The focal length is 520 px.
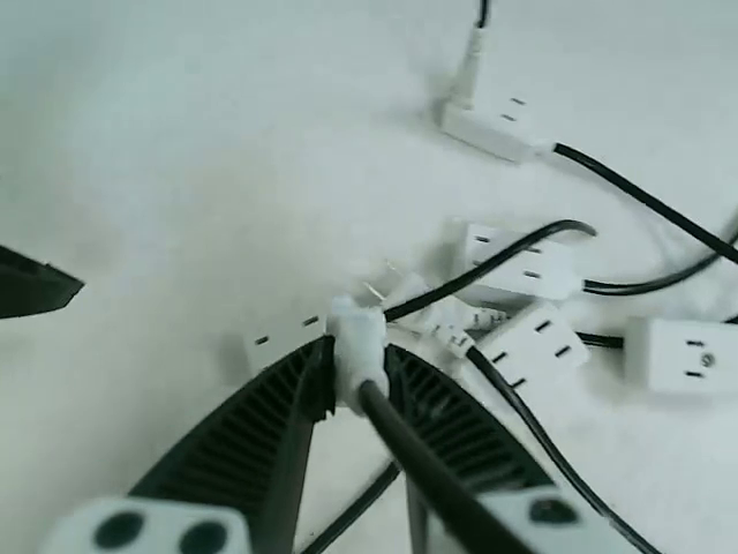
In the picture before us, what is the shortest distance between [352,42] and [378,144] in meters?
0.071

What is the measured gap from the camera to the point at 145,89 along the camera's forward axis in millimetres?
288

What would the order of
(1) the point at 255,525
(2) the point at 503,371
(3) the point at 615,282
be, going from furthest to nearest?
(3) the point at 615,282 > (2) the point at 503,371 > (1) the point at 255,525

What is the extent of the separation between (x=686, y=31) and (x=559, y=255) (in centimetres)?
17.9

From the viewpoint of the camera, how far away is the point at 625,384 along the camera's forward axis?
0.223 meters

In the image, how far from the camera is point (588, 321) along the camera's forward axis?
23.4 cm

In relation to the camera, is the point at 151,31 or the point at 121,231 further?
the point at 151,31

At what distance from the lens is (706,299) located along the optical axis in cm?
23.8

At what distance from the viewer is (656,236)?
9.83 inches

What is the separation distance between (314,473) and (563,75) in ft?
0.786

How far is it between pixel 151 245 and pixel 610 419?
219 millimetres

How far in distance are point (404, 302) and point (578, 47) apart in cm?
19.0

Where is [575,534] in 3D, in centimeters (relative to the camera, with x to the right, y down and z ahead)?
(2.9, 3.6, 7.0)

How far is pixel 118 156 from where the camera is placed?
273 mm

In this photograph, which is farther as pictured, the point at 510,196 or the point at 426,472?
the point at 510,196

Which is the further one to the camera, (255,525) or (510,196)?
(510,196)

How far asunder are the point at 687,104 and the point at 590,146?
6.2 cm

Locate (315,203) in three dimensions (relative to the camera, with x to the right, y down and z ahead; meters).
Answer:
(-0.023, -0.032, 0.259)

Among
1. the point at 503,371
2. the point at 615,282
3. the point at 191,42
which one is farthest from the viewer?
the point at 191,42

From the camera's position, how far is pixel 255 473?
3.38 inches

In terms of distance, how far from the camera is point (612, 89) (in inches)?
11.13

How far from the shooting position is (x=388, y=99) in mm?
283

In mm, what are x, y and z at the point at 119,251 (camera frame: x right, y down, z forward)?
(-116, -9, 251)
